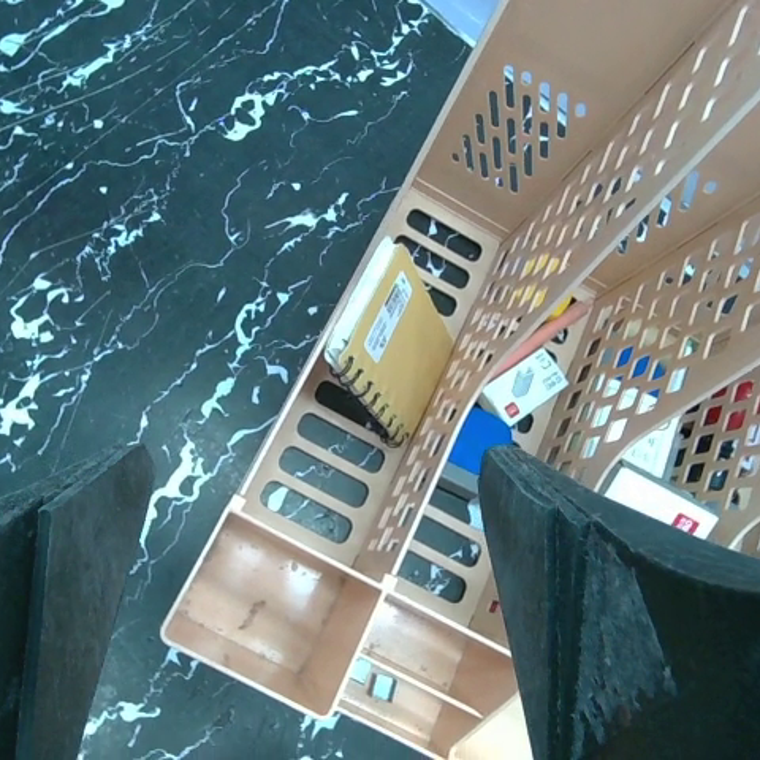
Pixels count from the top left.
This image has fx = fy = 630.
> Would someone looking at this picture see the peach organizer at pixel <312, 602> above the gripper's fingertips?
No.
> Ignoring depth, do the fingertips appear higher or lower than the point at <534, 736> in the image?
Higher.
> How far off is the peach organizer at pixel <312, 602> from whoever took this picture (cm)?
36.2 cm.
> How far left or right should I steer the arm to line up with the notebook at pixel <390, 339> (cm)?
Right: 3.7 cm.
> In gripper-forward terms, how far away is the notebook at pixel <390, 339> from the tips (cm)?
15.5 cm.
